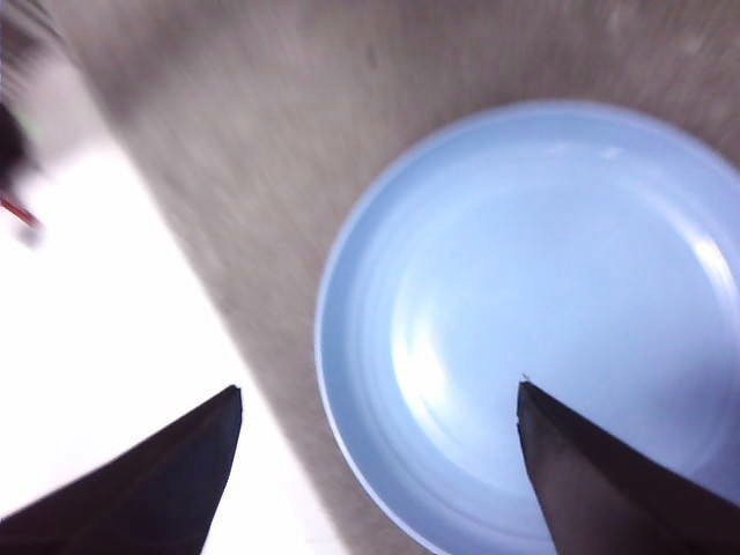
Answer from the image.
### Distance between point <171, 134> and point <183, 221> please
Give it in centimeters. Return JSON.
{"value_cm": 5.7}

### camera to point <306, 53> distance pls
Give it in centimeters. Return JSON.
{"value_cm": 30.2}

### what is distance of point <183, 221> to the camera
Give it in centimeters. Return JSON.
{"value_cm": 30.8}

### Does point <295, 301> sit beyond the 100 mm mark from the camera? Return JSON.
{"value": true}

